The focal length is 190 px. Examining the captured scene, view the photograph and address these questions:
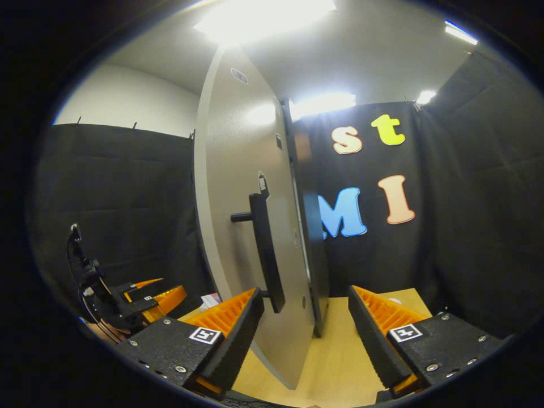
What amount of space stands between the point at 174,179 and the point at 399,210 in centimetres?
145.5

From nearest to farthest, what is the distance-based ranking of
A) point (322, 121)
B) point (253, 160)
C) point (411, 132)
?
point (253, 160)
point (411, 132)
point (322, 121)

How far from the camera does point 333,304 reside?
0.744 meters

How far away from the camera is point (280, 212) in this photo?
356mm

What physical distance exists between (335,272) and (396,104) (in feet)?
4.457

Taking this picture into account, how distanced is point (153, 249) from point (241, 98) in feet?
3.530

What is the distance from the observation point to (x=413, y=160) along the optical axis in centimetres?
79.6

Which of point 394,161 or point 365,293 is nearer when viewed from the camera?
point 365,293

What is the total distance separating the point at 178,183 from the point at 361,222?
4.044 ft

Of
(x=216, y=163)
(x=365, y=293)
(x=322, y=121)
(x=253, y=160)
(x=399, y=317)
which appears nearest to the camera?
(x=399, y=317)

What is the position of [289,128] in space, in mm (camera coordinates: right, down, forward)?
(41, -242, 469)

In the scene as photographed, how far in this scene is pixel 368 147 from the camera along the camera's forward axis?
934 millimetres

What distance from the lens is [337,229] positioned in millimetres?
945

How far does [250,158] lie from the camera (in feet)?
0.868

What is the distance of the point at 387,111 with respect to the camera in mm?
897

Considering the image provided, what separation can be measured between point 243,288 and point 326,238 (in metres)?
0.855

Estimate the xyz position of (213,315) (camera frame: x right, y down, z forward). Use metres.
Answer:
(-0.044, 0.084, 0.096)

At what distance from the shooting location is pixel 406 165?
0.816 meters

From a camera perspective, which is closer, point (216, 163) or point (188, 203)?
point (216, 163)

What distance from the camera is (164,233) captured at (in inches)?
39.51

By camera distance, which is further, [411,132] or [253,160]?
[411,132]

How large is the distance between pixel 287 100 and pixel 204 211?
48.9 cm

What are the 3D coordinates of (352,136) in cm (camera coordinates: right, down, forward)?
(49.0, -49.3, 98.5)
